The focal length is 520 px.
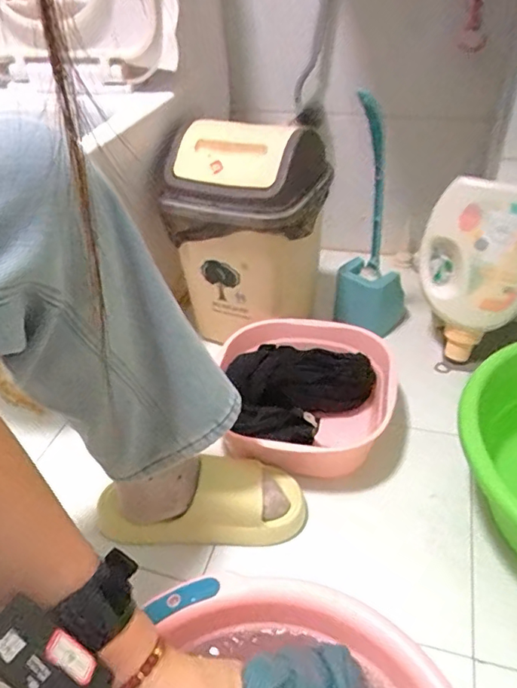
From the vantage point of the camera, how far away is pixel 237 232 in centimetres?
75.6

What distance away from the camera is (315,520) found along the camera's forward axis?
68.7cm

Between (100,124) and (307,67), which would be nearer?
(100,124)

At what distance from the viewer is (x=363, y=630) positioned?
0.450 m

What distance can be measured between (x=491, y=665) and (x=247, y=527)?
0.288 meters

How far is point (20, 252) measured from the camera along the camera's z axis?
359 millimetres

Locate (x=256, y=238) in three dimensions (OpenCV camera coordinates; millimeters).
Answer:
(-3, -151, 746)

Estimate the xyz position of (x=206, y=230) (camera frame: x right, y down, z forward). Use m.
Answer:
(-0.078, -0.170, 0.784)

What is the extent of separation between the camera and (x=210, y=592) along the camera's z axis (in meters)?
0.488

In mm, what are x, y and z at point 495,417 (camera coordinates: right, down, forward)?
(336, 104, 742)

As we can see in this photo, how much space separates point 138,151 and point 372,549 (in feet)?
2.245

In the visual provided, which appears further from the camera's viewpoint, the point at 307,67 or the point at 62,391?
the point at 307,67

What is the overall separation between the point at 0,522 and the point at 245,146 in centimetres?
60.9

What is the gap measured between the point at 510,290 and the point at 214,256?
18.02 inches

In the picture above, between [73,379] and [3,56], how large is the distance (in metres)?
0.673

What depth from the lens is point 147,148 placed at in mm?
833

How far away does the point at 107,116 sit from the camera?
83.4cm

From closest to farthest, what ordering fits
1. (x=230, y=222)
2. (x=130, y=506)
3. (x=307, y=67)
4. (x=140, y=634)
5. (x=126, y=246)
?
(x=140, y=634)
(x=126, y=246)
(x=130, y=506)
(x=230, y=222)
(x=307, y=67)

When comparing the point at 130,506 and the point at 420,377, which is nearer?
the point at 130,506

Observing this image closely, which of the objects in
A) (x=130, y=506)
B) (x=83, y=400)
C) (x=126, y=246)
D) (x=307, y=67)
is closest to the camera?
(x=126, y=246)

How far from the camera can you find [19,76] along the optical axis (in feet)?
2.828

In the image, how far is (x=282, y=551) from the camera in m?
0.677

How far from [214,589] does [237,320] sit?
47.4cm
